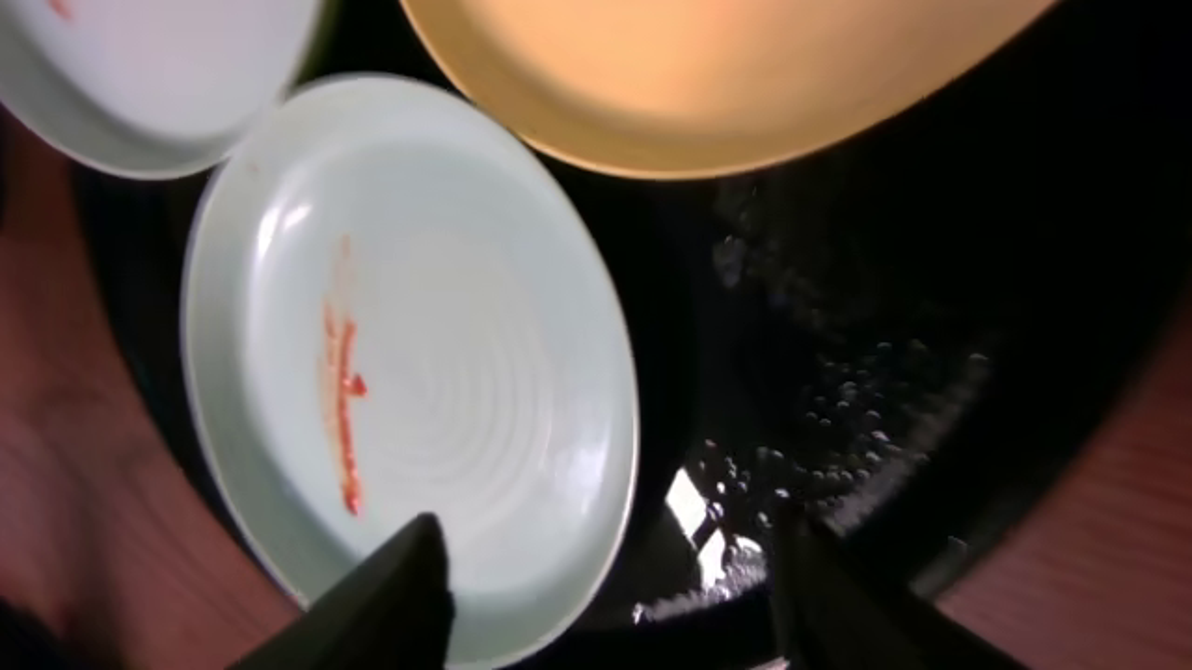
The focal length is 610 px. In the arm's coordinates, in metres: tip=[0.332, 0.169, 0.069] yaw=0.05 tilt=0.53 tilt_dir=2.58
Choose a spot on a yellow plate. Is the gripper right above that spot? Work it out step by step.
Yellow plate: at (727, 77)
Spot straight below the gripper: (714, 430)
Error right in the image ≈ 0.004 m
Error up in the image ≈ 0.086 m
Image right, in the arm's axes = (cos(yaw), sin(yaw)) = (cos(0.05), sin(0.05)) = (0.999, 0.050)
Image up, in the arm's axes = (-sin(yaw), cos(yaw)) = (-0.050, 0.999)
Move = error right × image right + error up × image up = 0.004 × (0.999, 0.050) + 0.086 × (-0.050, 0.999) = (0.000, 0.086) m
Goal = tip + move = (0.332, 0.169) + (0.000, 0.086) = (0.332, 0.255) m
Length of the move = √(0.000² + 0.086²) = 0.086 m
Lined up (within 0.02 m)? 0.086 ≥ 0.02, so no
